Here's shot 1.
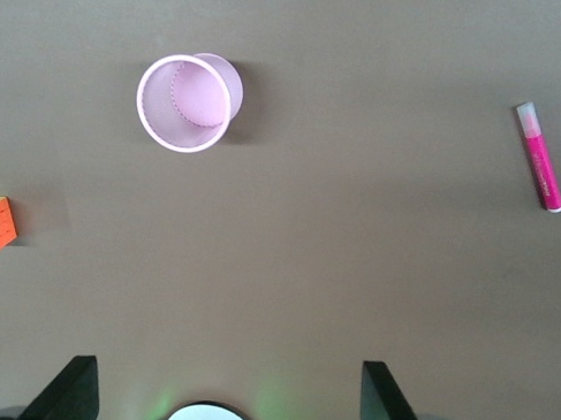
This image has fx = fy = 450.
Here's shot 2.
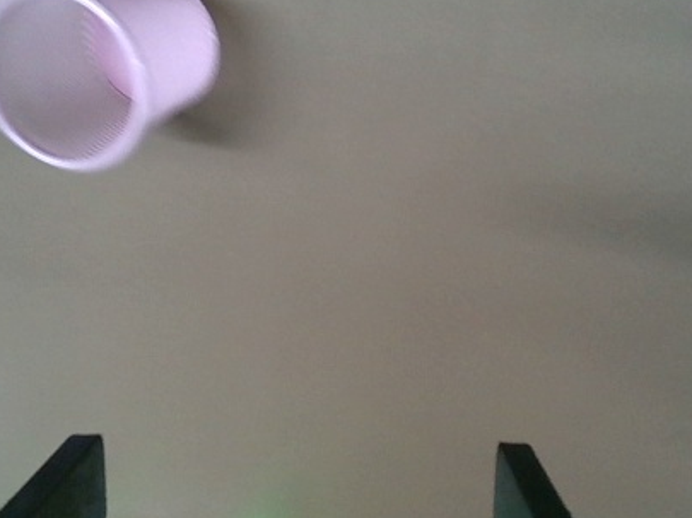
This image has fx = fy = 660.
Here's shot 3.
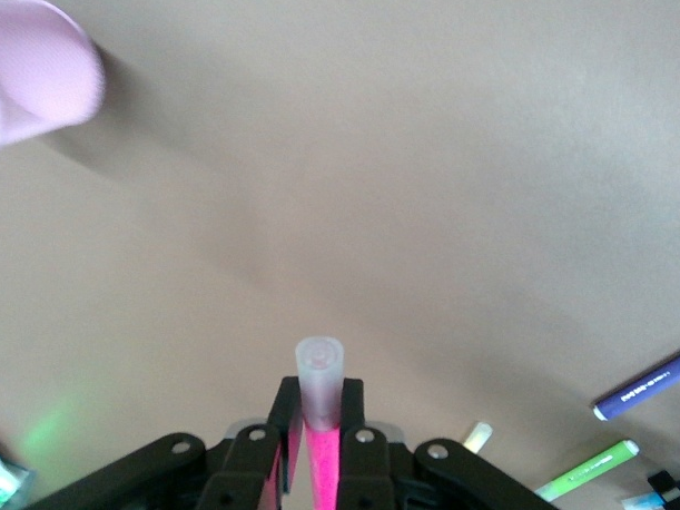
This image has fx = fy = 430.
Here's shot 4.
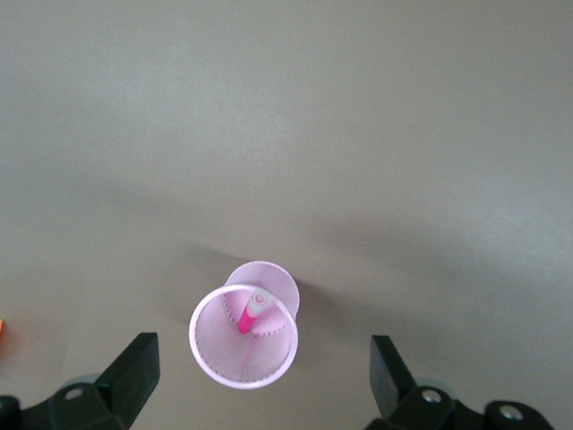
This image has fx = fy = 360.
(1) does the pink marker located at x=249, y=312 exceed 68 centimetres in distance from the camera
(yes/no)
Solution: no
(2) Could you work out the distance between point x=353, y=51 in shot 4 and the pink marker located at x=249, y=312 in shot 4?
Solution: approx. 26.4 centimetres
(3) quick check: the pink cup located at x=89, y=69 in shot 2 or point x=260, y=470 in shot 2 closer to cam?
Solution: the pink cup located at x=89, y=69 in shot 2
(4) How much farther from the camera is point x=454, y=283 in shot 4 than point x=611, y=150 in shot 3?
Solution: 7.6 centimetres
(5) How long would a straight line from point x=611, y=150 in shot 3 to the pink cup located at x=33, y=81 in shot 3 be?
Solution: approx. 40.8 centimetres
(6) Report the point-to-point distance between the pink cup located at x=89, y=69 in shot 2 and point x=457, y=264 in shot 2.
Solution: approx. 25.4 centimetres
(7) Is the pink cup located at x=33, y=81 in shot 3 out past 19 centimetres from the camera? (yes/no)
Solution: yes
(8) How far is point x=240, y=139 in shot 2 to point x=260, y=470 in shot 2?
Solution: approx. 28.0 centimetres
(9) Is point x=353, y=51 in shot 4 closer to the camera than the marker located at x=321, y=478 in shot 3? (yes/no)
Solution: no
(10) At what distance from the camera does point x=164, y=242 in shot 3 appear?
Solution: approx. 36.9 centimetres
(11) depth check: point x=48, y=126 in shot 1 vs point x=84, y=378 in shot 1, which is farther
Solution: point x=48, y=126 in shot 1
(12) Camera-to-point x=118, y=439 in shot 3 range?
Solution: approx. 50.8 centimetres
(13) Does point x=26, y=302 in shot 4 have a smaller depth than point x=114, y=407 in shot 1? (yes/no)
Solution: yes
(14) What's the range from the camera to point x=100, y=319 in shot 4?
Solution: approx. 40.4 centimetres
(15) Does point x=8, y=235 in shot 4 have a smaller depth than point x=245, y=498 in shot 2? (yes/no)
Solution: yes
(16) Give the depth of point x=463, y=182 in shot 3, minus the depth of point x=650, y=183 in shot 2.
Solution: -5.6 centimetres
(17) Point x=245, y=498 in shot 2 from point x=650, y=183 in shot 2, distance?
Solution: approx. 40.0 centimetres
